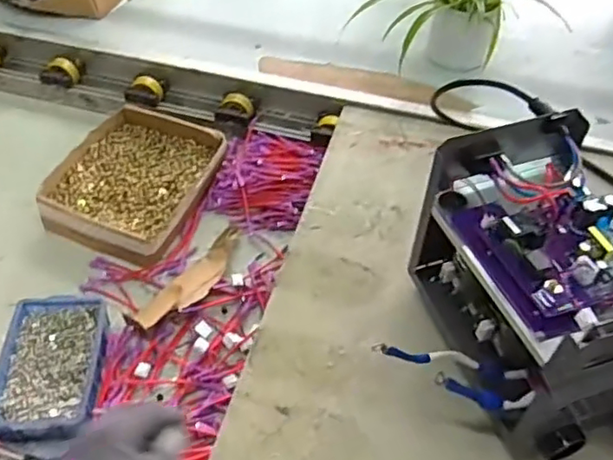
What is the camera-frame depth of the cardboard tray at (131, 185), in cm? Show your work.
Edges: (159, 112), (95, 251)
Physical span across the view ~ 21.1 cm
Apparent span = sqrt((159 - 95)**2 + (251 - 112)**2) = 153 px
Focal length ~ 600 px
Distance from the camera = focal length * physical span / apparent span = 600 * 21.1 / 153 = 82.7 cm
